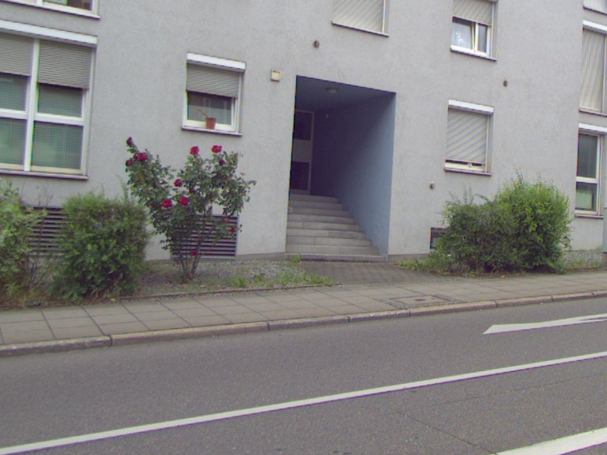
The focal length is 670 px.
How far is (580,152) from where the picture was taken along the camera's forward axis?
17955mm

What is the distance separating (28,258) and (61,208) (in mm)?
858

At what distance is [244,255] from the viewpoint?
1311 cm

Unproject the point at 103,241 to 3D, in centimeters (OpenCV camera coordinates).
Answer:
(-278, 18, 965)

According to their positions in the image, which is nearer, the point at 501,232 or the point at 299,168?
the point at 501,232

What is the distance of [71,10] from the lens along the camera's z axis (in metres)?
11.7

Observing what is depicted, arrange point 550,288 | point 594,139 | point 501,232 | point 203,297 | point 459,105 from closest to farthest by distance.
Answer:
1. point 203,297
2. point 550,288
3. point 501,232
4. point 459,105
5. point 594,139

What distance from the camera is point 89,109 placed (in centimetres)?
1193

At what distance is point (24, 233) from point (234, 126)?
16.1 feet

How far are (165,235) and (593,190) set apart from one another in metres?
12.5

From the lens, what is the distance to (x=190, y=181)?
10.7 m

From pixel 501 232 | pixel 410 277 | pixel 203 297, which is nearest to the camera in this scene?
pixel 203 297

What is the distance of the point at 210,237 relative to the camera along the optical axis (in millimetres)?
13064

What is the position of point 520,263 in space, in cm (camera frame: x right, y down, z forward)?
(440, 71, 1325)

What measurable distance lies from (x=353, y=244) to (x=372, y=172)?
174 cm

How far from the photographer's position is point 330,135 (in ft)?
56.4

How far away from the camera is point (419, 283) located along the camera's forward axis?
1117cm

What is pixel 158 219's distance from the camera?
35.4 ft

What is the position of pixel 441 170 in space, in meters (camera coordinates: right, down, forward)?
(3.26, -1.29, 15.44)

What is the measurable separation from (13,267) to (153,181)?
263 cm

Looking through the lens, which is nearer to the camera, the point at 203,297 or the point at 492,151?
the point at 203,297

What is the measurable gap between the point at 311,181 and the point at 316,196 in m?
1.49
